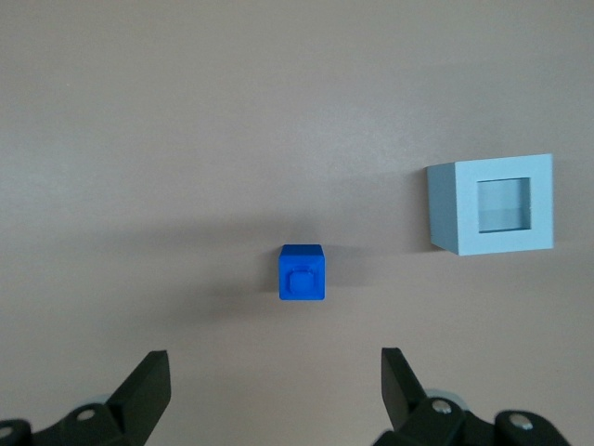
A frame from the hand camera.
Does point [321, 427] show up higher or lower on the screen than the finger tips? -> lower
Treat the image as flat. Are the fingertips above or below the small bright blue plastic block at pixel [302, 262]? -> below
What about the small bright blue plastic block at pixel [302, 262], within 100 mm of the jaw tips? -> nope
